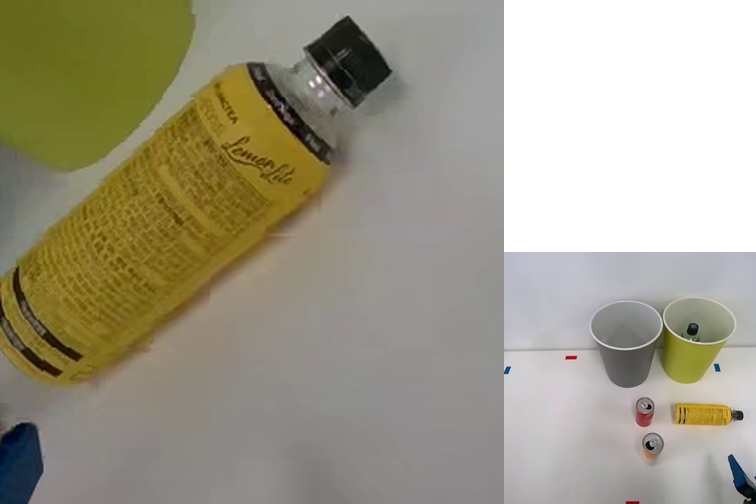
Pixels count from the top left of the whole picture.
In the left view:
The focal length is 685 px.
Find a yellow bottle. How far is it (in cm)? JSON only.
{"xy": [166, 225], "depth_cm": 27.2}
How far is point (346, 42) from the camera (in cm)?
26.6
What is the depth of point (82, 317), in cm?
28.8
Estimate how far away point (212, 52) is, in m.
0.41
